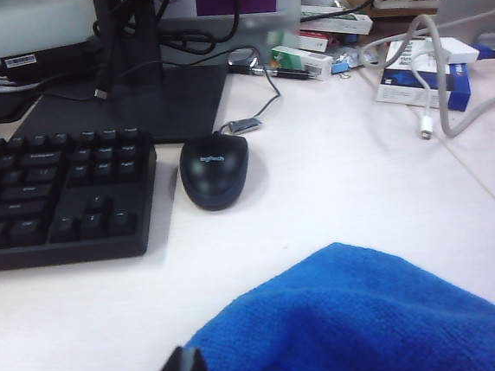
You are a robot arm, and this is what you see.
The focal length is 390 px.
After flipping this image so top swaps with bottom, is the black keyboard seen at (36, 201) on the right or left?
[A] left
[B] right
A
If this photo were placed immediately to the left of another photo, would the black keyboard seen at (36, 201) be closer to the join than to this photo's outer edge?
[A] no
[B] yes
A
